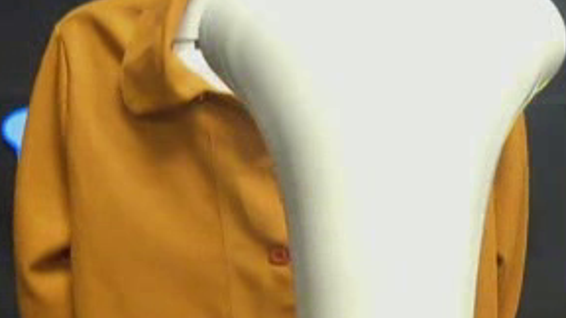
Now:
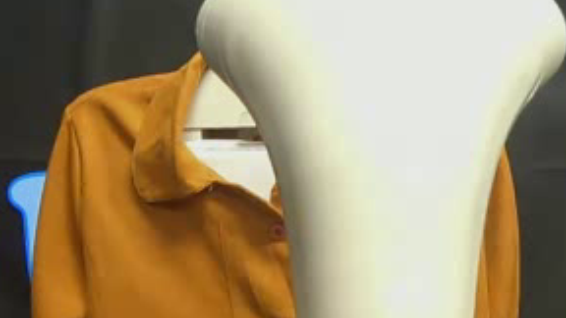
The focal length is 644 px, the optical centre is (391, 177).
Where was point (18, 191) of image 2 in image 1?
[11, 126]
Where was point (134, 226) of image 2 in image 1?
[121, 142]
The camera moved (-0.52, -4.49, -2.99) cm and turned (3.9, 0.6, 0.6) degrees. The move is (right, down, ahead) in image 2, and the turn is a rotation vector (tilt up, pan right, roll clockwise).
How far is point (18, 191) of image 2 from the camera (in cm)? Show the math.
Same point in image 1: (11, 126)
Lens distortion: too large to triangulate
Depth ≈ 85.7 cm
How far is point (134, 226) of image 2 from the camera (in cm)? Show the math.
Same point in image 1: (121, 142)
Lens distortion: too large to triangulate
Depth ≈ 51.4 cm
